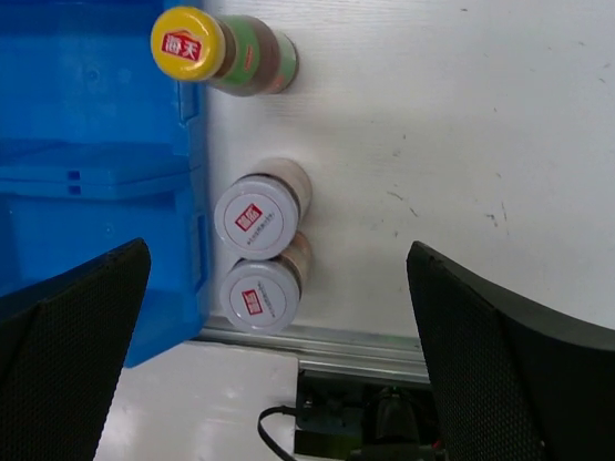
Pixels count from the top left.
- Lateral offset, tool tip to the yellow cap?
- 1.7 inches left
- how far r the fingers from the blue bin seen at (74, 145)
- 13.1 inches
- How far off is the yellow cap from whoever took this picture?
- 7.6 inches
